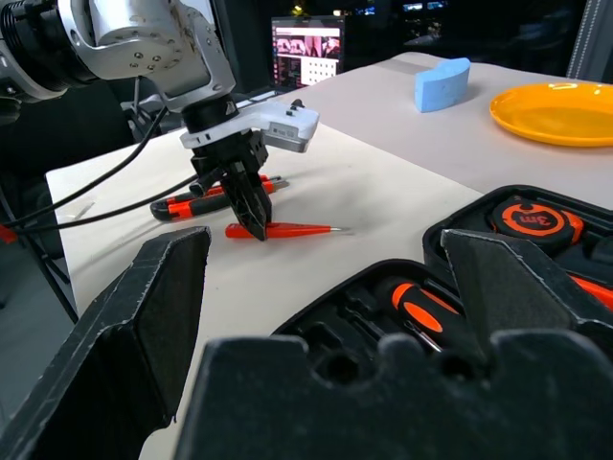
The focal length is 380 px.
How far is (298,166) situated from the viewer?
47.1cm

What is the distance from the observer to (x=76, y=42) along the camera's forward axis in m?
0.239

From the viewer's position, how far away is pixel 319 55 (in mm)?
909

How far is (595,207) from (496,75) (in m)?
0.436

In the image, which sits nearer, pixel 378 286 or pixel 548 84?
pixel 378 286

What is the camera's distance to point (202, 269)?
9.6 cm

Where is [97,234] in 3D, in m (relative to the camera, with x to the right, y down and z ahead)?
(-0.223, 0.006, 0.410)

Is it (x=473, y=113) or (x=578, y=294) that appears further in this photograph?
(x=473, y=113)

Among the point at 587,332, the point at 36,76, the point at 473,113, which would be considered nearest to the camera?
the point at 587,332

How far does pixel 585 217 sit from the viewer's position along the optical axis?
0.287 m

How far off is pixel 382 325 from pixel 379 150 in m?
0.282

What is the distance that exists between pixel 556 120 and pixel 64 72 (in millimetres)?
518

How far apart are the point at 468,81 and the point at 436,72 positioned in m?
0.111

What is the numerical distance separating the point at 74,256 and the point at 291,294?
240mm

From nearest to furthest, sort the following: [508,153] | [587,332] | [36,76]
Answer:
[587,332] < [36,76] < [508,153]

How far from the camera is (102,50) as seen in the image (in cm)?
23.9

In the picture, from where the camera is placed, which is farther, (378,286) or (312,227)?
(312,227)

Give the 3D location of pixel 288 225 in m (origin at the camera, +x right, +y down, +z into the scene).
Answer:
(-0.012, -0.003, 0.359)

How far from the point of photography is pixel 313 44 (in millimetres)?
909

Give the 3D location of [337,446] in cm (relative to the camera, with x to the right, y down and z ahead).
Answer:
(0.4, 2.3, 3.9)

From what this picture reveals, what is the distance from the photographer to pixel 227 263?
13.48 inches

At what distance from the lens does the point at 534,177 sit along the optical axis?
14.64 inches

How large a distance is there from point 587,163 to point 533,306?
1.334 ft
